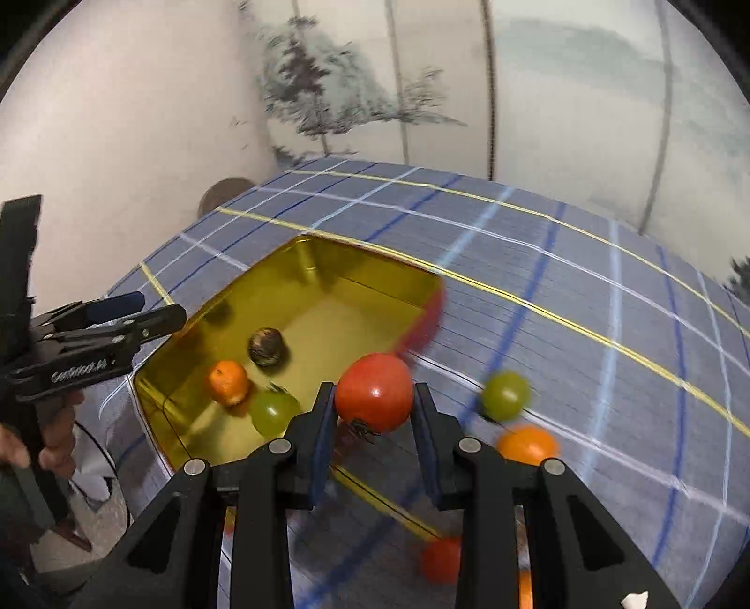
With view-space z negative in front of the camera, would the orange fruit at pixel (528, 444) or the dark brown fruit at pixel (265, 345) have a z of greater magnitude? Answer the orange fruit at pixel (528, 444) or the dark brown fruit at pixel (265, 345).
the dark brown fruit

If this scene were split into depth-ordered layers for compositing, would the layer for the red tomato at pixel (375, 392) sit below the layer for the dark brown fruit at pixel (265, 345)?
no

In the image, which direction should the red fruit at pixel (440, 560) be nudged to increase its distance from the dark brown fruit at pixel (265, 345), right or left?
right

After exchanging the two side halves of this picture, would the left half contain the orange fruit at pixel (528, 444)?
yes

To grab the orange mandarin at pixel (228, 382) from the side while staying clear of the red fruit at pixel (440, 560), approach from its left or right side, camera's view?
left

